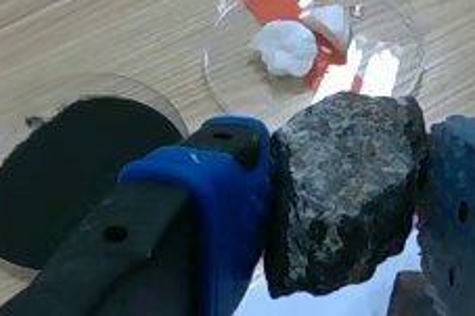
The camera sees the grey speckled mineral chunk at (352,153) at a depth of 139 mm.
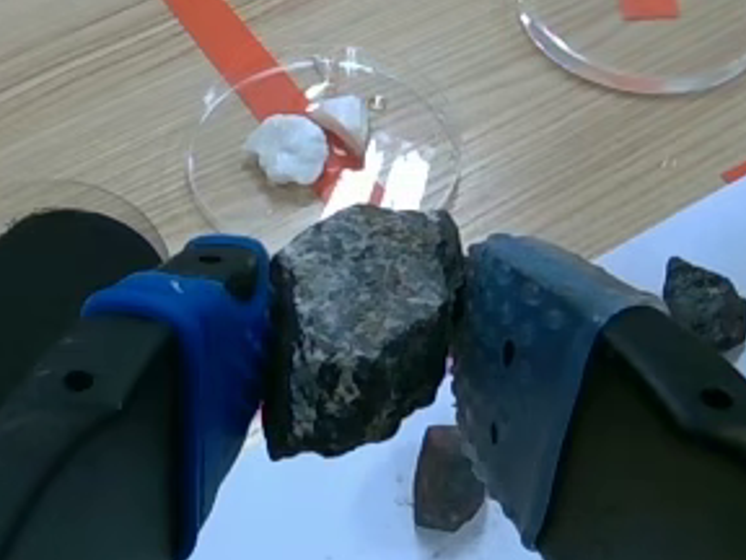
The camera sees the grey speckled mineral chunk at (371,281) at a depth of 139 mm.
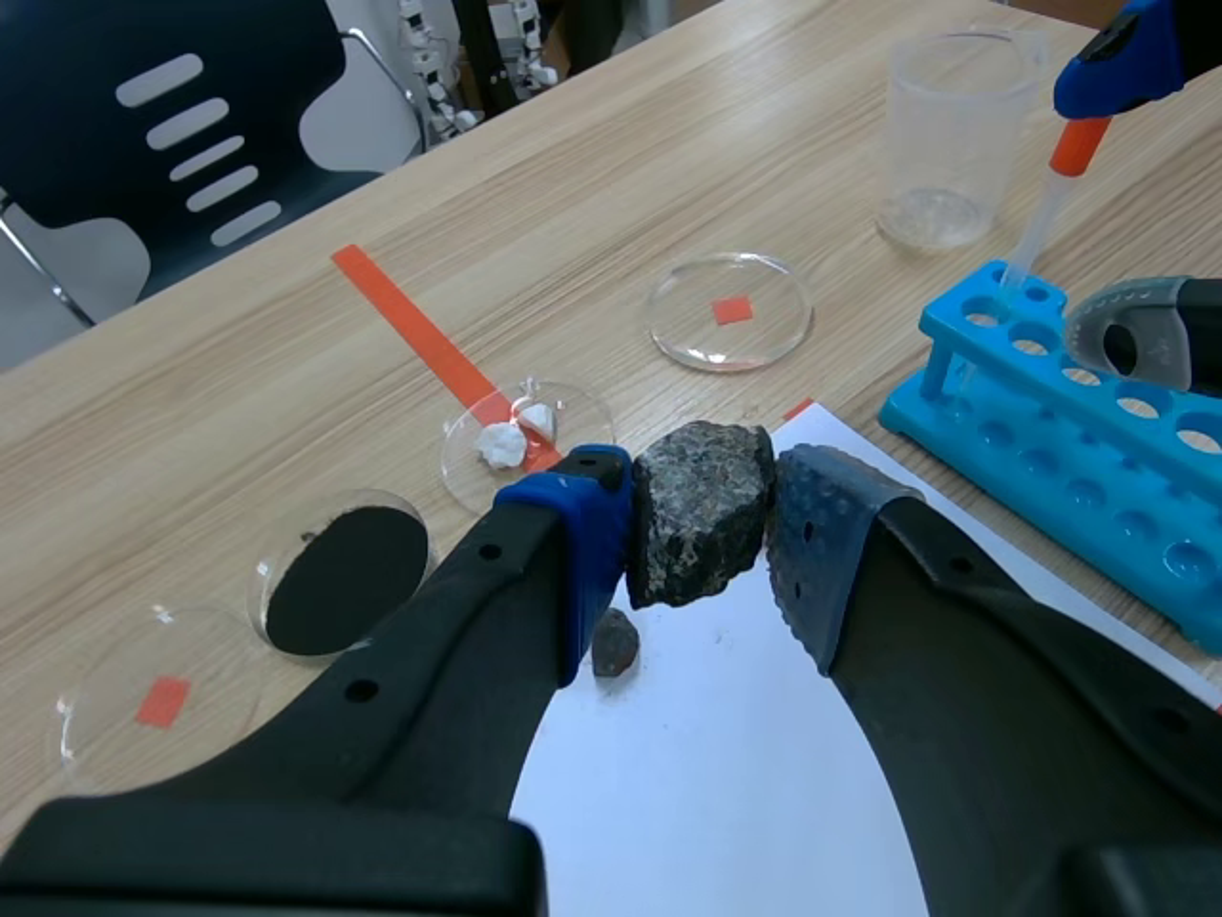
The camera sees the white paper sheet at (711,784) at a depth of 269 mm.
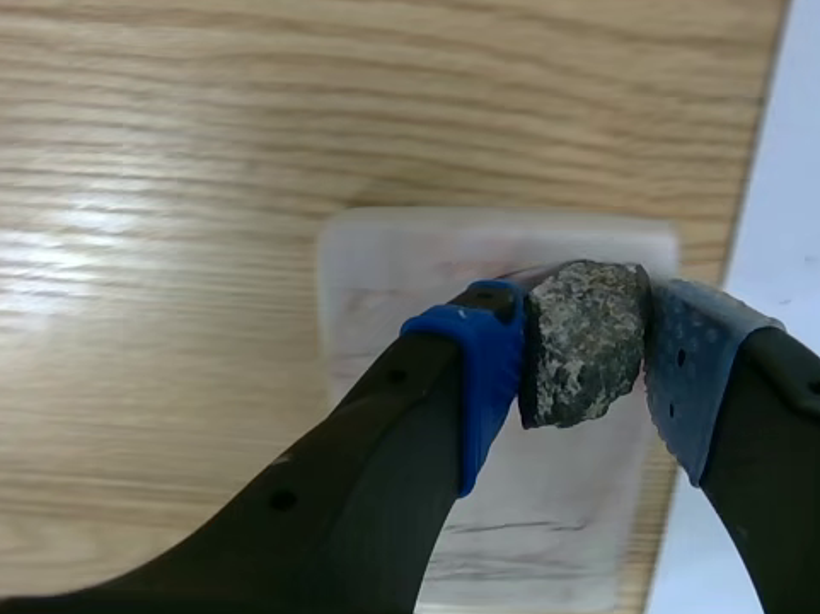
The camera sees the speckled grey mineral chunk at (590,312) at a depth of 124 mm.
